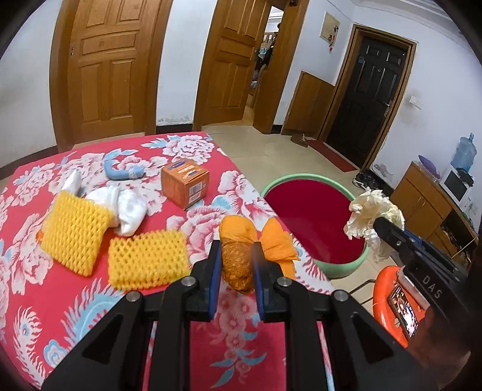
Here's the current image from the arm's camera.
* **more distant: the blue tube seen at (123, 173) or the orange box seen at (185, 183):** blue tube
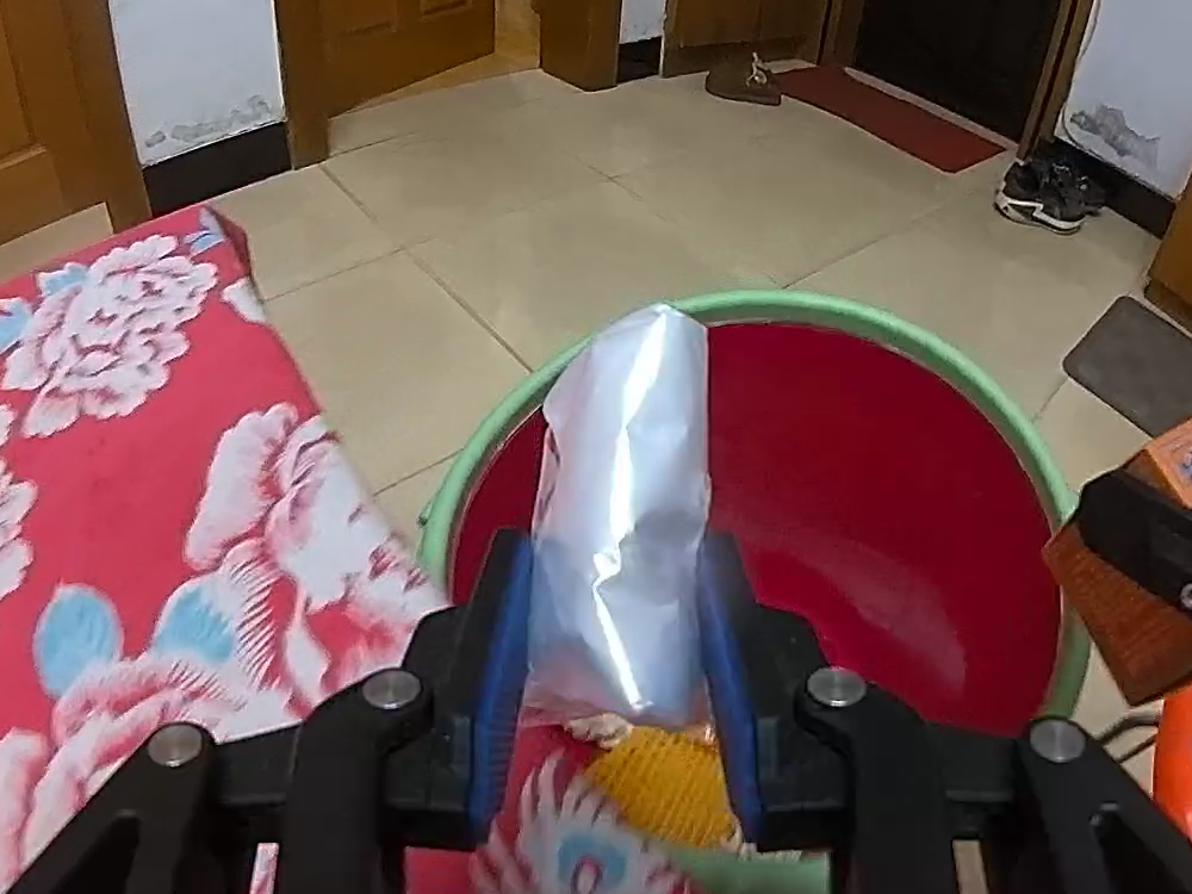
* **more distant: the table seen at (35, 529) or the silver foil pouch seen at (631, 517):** table
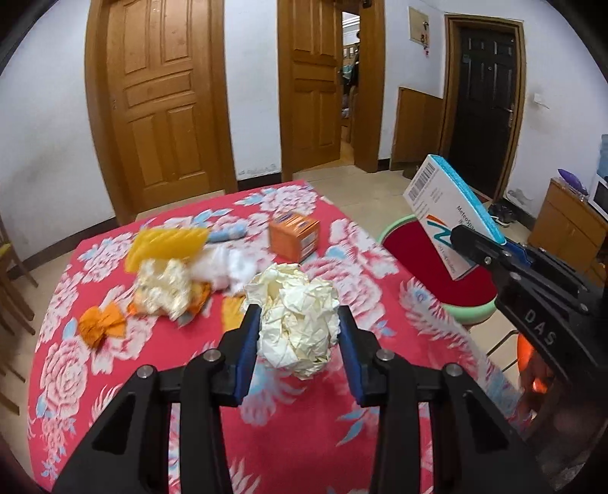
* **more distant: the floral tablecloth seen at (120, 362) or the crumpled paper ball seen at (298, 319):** floral tablecloth
